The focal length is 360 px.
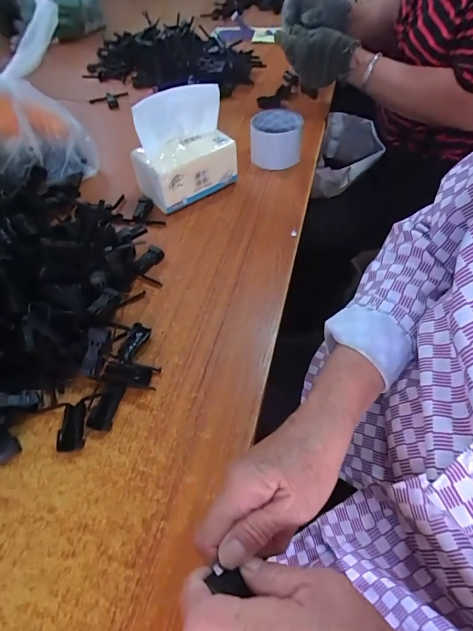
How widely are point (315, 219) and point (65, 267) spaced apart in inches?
20.59

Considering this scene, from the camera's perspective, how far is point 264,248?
49.8 cm

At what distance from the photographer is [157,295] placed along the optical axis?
446 mm

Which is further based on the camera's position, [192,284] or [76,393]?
[192,284]

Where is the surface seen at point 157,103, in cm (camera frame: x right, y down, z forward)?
(-10.8, -28.9, 49.2)

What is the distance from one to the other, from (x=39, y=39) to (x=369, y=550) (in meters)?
0.731

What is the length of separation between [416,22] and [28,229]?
0.726 metres

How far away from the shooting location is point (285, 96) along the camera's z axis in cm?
75.2

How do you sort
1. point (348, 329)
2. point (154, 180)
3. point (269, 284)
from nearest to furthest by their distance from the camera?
1. point (348, 329)
2. point (269, 284)
3. point (154, 180)

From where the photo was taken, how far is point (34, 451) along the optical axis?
0.332m

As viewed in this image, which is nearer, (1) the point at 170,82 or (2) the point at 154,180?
(2) the point at 154,180

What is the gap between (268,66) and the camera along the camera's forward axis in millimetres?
841

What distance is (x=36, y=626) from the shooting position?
0.839 feet

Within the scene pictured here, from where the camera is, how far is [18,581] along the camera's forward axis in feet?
0.894

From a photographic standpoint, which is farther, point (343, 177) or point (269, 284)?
point (343, 177)

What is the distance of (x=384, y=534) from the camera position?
0.969 ft

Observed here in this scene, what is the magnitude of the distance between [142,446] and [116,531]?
6.8 cm

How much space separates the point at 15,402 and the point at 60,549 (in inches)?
5.18

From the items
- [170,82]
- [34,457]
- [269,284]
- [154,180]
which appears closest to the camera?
[34,457]

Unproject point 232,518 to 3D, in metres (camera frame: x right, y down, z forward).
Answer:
(-0.003, 0.128, 0.227)

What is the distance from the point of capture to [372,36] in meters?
0.718

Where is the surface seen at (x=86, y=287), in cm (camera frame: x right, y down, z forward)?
(-16.9, -3.1, 40.5)

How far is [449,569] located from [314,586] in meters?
0.103
